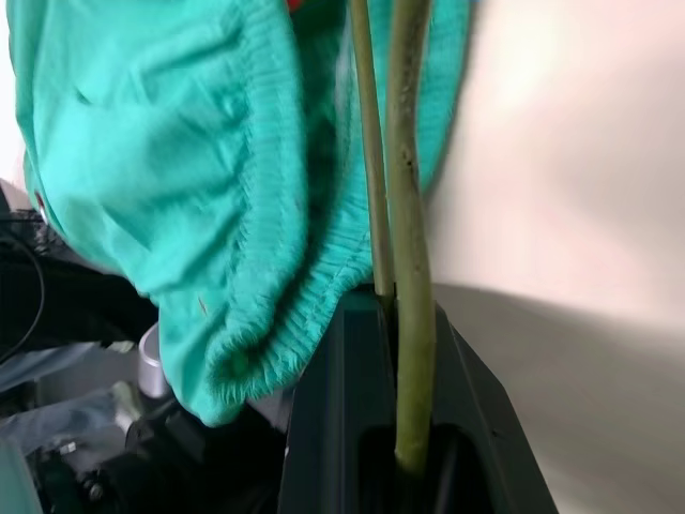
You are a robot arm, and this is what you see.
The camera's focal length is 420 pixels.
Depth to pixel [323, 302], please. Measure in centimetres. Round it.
9 centimetres
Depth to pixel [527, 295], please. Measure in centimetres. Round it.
9 centimetres
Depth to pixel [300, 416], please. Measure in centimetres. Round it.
6 centimetres
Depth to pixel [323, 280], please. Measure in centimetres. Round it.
9 centimetres
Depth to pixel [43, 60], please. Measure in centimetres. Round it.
17 centimetres
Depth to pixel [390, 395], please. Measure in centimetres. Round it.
6 centimetres
